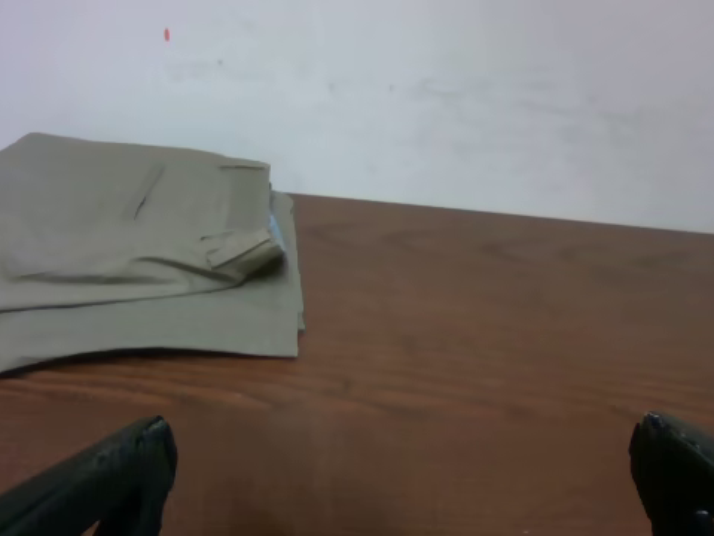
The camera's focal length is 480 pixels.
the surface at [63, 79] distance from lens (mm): 540
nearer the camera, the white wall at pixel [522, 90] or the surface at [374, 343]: surface at [374, 343]
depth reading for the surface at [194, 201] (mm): 466
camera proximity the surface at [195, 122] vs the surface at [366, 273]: surface at [366, 273]
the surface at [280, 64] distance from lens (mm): 529
